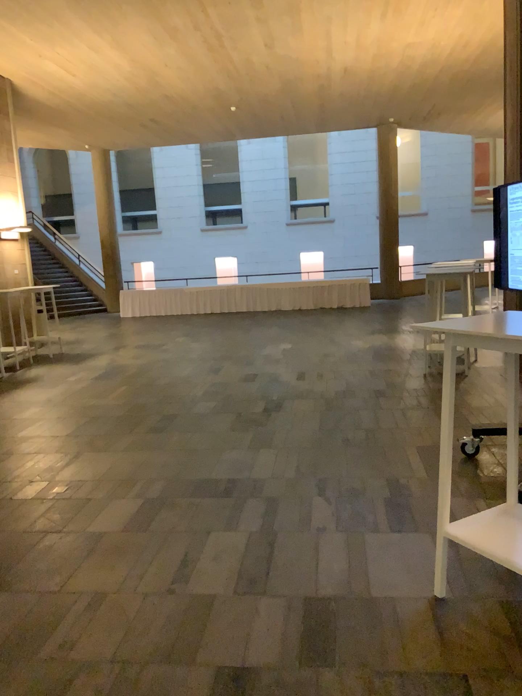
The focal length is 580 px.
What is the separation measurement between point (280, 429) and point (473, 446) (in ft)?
5.26

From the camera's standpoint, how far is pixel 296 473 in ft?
13.0

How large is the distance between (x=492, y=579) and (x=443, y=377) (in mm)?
982

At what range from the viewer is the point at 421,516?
3166mm

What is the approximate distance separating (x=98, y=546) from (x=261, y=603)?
105 centimetres

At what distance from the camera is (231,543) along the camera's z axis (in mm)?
3027

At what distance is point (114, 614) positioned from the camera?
2477 millimetres

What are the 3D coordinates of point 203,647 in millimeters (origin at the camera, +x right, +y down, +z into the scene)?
(-217, 1190, 2240)

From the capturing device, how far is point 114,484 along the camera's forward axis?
12.8 ft

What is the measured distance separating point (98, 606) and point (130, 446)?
2.16 metres

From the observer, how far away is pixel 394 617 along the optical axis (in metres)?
2.34

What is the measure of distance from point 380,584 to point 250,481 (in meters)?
1.43

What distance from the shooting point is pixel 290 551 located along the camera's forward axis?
9.55 ft

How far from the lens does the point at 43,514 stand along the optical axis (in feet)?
11.5

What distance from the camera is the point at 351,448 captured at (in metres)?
4.37

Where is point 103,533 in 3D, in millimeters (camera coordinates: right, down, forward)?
(-874, 1075, 3223)

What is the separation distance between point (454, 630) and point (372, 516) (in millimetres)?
996

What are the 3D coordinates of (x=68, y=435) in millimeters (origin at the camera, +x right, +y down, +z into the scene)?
(-1649, 814, 4961)
